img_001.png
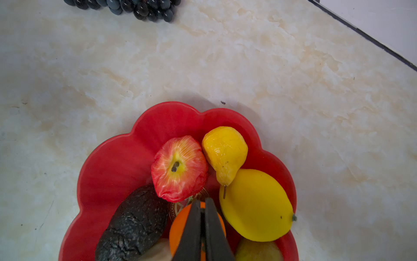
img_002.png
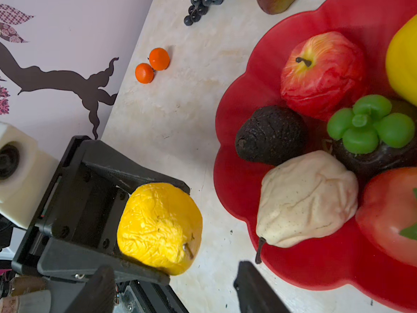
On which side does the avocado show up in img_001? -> left
